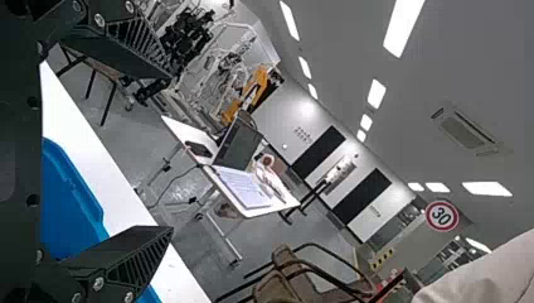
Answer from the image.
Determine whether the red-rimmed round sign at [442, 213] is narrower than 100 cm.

yes

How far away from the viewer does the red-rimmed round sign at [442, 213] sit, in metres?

4.140 m

